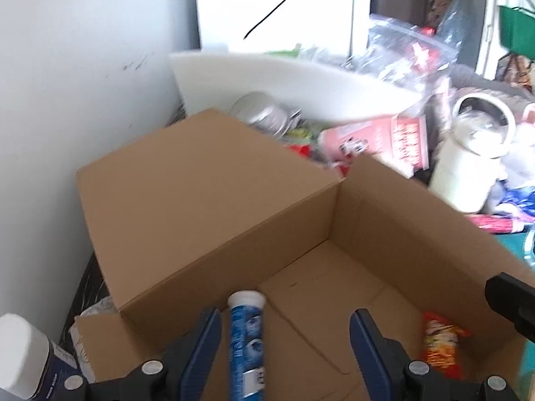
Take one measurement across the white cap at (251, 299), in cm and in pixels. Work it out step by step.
Actual span ≈ 3.3 cm
Endpoints: (228, 299), (265, 300)
Span in the image = √((265 - 228)² + (300 - 299)²) = 37 px
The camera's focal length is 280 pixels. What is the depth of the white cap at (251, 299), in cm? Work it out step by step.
Distance from the camera = focal length × actual span / span in the image = 280 × 3.3 / 37 = 25.0 cm
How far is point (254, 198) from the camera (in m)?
0.246
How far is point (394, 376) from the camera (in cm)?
7.2
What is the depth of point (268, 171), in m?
0.275
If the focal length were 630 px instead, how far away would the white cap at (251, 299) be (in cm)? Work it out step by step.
Distance from the camera = focal length × actual span / span in the image = 630 × 3.3 / 37 = 56.2 cm
